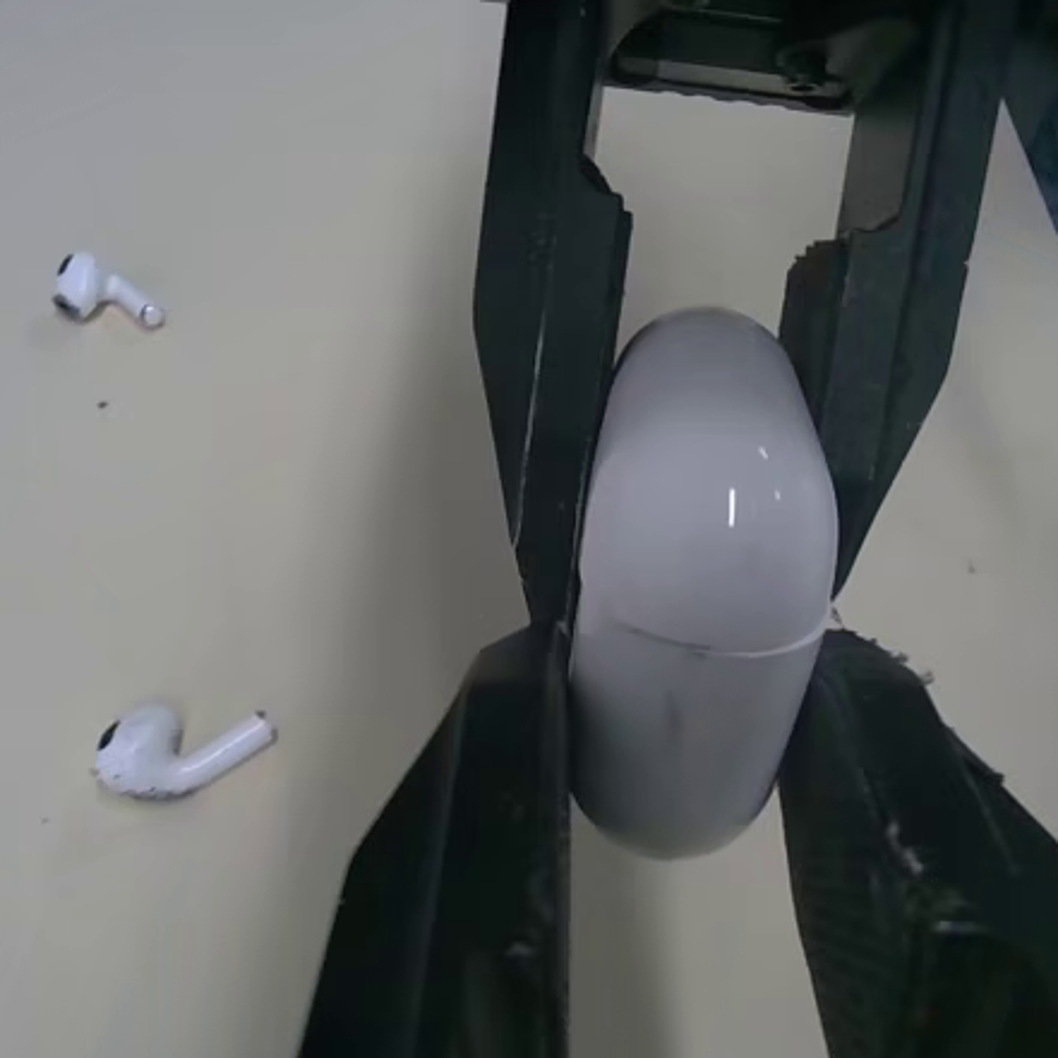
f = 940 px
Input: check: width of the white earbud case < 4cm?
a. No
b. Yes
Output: b
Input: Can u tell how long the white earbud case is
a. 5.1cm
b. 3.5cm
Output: a
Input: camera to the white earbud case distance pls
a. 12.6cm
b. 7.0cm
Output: b
